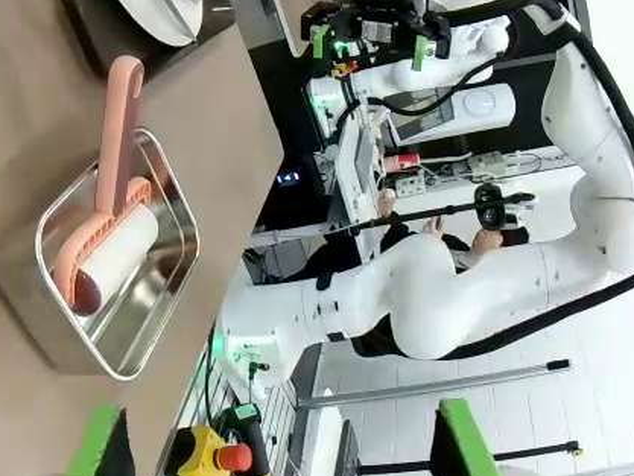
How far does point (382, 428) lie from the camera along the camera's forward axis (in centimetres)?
290.0

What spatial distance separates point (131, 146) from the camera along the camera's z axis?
0.351 metres

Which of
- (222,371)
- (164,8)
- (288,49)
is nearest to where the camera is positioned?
(164,8)

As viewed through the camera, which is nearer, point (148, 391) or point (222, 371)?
point (148, 391)

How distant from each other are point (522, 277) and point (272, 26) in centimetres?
129.4

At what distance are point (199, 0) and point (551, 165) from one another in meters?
4.555

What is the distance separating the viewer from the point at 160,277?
439mm

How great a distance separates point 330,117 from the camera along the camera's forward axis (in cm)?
195.5

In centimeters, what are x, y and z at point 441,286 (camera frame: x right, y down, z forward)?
(18.1, 6.9, 78.4)

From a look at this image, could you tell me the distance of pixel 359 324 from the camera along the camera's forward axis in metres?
0.879

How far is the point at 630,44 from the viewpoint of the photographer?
3.802 metres

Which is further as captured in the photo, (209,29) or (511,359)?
(511,359)

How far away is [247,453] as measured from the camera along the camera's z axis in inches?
27.24

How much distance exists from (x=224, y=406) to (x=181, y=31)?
1.927ft

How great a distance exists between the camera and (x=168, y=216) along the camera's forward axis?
0.463 meters

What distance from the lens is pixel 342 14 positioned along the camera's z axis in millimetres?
540

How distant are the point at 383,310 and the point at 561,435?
221.2 centimetres

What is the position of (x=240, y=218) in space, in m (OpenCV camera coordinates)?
(-0.099, -0.026, 0.718)

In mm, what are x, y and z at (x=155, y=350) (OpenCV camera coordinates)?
(-143, 100, 470)

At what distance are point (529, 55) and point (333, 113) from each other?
3138 mm

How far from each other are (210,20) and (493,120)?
3.893 m

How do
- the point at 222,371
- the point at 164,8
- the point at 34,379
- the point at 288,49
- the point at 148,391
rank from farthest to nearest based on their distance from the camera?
the point at 288,49 > the point at 222,371 > the point at 164,8 > the point at 148,391 > the point at 34,379
